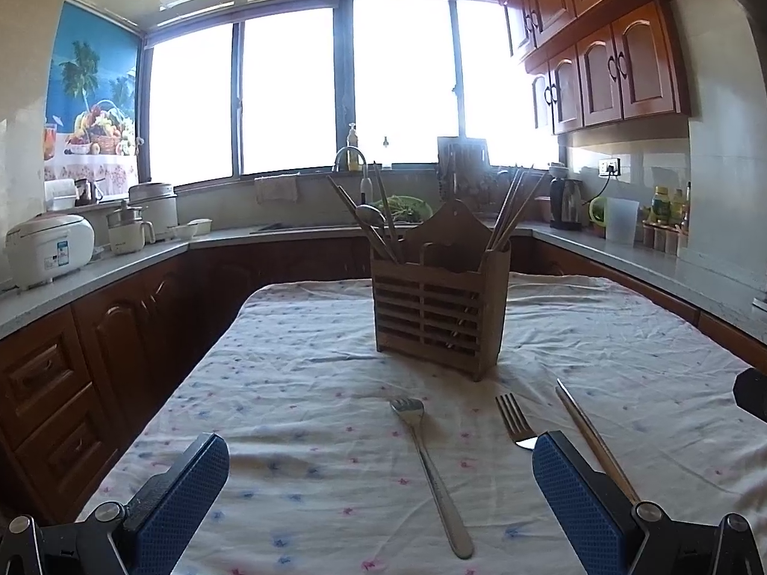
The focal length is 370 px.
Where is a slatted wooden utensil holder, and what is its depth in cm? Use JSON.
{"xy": [433, 314], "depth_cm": 39.9}
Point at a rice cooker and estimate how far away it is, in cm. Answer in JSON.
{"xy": [65, 246], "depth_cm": 87.4}
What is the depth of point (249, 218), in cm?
187.4
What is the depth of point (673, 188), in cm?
101.8
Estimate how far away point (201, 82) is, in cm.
175.7
